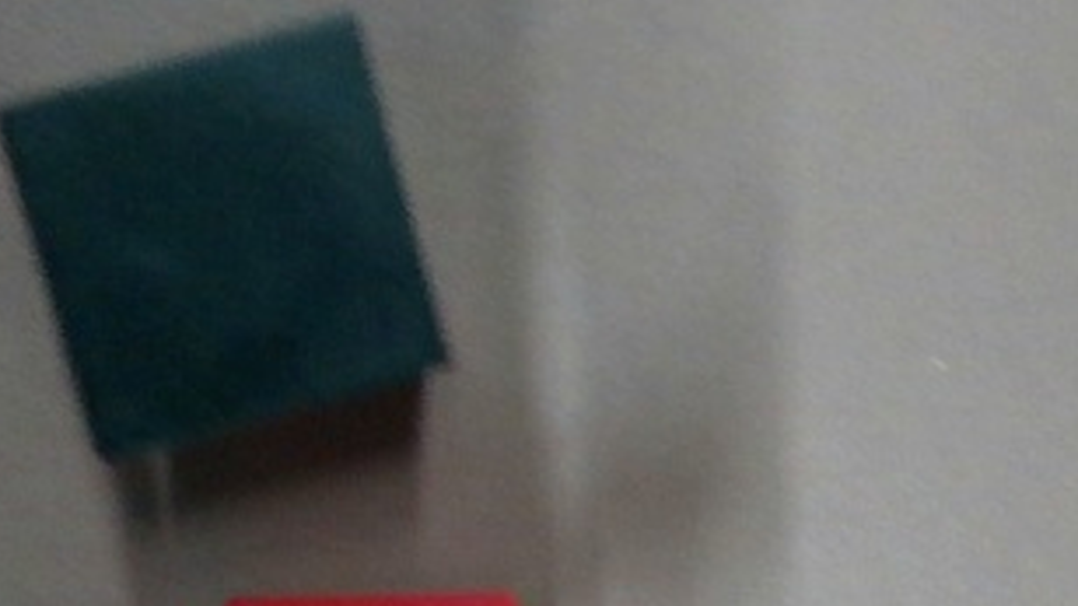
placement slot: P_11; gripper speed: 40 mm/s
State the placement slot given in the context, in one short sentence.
The placement slot is P_11.
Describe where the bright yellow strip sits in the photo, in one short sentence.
The bright strip at the bottom edge is red, not yellow.
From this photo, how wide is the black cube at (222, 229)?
Roughly 0.031 metres.
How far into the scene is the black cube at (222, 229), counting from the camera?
Roughly 0.114 metres.
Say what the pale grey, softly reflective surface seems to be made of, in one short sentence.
It seems to be made of dull, smooth metal.
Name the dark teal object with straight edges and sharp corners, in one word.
Block
